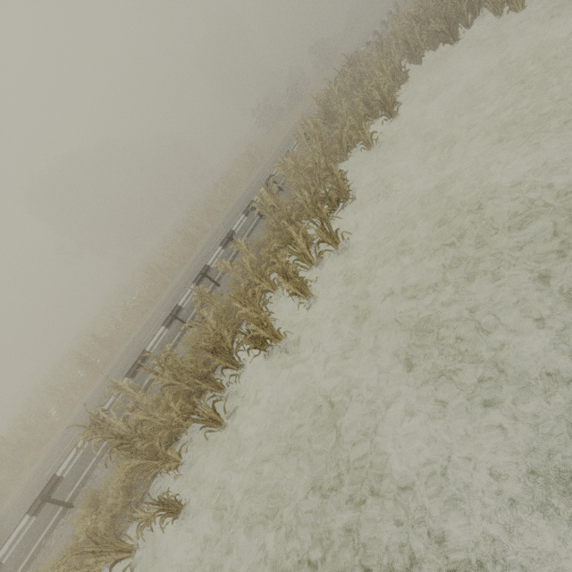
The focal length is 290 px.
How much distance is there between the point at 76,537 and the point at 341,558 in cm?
685

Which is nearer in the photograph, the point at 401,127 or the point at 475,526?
the point at 475,526

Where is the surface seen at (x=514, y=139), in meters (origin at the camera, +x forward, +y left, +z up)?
(6.44, -5.14, 3.29)

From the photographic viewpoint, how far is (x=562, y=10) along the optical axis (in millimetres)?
8031

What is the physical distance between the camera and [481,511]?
3135 mm

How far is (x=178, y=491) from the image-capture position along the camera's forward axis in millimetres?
6641

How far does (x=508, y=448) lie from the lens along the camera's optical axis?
3.31 metres

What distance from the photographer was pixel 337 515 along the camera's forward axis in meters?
4.10

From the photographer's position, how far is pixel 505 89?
26.0ft

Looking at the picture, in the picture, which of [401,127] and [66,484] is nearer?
[66,484]

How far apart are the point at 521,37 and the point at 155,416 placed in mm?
15220

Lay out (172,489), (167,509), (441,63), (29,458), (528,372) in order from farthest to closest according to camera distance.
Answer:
1. (29,458)
2. (441,63)
3. (172,489)
4. (167,509)
5. (528,372)

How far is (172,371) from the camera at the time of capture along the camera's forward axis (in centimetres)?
721

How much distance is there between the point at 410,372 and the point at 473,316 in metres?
1.32

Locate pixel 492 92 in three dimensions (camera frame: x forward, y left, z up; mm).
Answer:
(8281, -5991, 5603)

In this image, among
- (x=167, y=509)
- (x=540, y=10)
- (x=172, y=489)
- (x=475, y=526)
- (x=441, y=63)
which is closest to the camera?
(x=475, y=526)

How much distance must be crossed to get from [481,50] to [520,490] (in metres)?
13.4

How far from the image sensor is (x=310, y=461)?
492 centimetres

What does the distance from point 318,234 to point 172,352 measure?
4735 mm

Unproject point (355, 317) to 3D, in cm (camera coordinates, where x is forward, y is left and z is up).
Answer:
(637, -154, -71)

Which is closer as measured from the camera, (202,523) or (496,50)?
(202,523)
